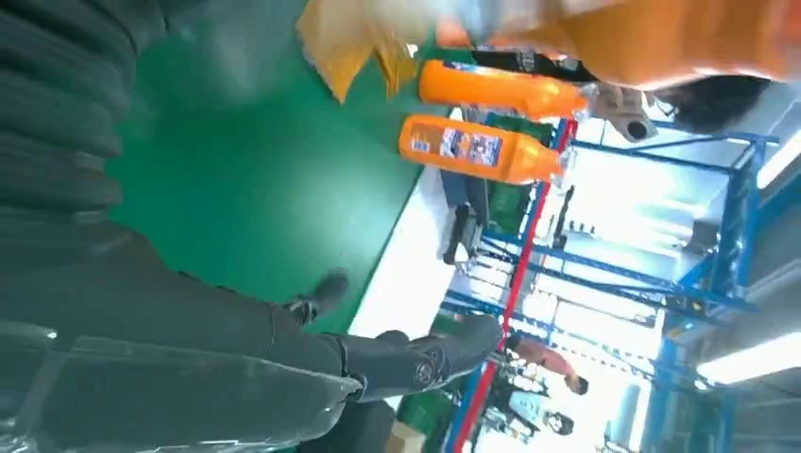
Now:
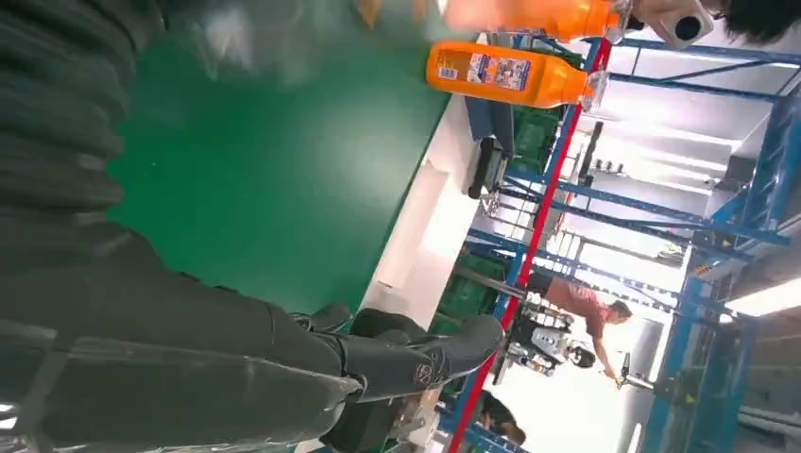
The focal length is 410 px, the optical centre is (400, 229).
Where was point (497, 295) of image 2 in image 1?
hidden
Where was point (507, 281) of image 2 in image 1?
hidden
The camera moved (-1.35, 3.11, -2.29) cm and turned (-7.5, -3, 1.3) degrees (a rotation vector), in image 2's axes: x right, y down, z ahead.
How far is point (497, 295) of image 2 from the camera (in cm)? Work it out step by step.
In image 1: hidden, so can't triangulate
Depth by eye ≈ 195.5 cm
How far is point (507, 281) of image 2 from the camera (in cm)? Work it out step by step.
In image 1: hidden, so can't triangulate
Depth by eye ≈ 194.9 cm
